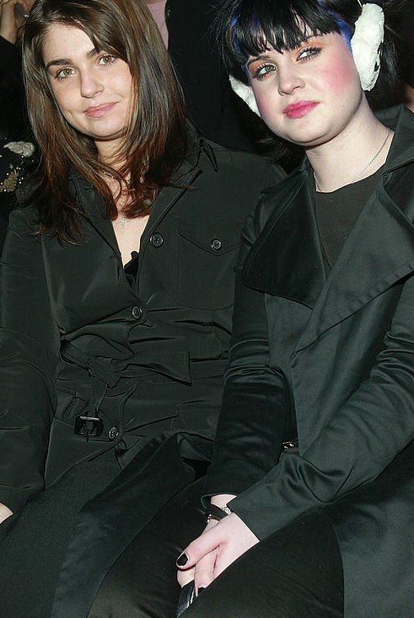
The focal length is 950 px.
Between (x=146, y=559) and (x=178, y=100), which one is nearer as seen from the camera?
(x=146, y=559)

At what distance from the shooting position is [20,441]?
2029mm

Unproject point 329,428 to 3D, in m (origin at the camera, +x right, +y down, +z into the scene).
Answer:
(0.22, 0.21, 1.67)

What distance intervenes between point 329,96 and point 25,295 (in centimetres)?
84

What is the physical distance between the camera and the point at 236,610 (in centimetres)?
151

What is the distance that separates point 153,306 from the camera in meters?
2.10

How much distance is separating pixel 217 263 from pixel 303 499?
69 cm

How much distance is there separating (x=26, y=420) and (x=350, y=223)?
2.67ft

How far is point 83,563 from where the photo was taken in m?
1.73

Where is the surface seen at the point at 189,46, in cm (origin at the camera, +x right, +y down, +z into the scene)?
(-6, -94, 341)

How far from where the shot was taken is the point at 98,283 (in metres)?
2.12

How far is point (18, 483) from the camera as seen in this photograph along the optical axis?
197 cm

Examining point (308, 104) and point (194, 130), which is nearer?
point (308, 104)

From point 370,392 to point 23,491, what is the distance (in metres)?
0.77

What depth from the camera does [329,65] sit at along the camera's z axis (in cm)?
185

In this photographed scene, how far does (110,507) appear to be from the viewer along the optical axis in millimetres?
1829

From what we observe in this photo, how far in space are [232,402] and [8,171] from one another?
3.93 ft

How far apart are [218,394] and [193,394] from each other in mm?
55

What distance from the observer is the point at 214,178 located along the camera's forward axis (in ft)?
7.24

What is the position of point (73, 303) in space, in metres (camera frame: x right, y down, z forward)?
(-0.30, -0.01, 2.14)

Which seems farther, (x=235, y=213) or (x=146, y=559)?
(x=235, y=213)
